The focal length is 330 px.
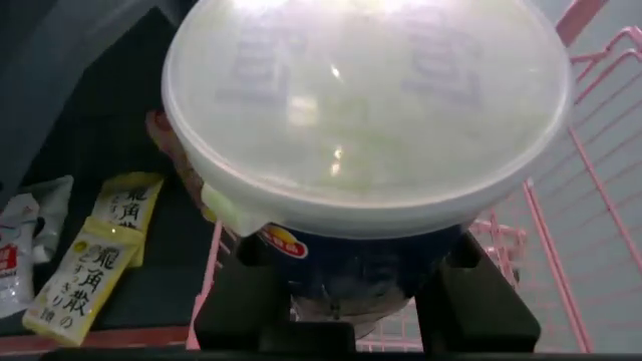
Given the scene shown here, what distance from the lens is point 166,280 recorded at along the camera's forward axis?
1.800 feet

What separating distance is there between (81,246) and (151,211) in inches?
5.06

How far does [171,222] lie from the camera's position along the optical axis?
1.992ft

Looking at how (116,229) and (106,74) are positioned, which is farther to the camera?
(116,229)

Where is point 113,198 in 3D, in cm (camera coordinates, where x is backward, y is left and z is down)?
(-63.5, 39.7, 3.0)

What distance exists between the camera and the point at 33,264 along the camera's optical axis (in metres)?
0.579

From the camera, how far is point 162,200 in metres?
0.636

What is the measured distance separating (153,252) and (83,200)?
8.81 inches

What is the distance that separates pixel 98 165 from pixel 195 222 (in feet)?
0.792

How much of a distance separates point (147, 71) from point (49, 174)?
0.405m

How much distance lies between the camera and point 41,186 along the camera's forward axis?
0.665m

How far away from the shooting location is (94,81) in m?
0.476

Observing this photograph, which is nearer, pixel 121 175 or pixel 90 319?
pixel 90 319

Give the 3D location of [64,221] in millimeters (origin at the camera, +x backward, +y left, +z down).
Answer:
(-644, 500, 76)

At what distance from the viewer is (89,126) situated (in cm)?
55.7

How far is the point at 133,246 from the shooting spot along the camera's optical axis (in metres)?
0.568

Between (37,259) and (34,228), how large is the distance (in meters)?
0.059

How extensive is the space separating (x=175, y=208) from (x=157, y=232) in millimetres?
52

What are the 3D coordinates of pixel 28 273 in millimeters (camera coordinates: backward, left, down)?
(-568, 502, 157)

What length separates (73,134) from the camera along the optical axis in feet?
1.882
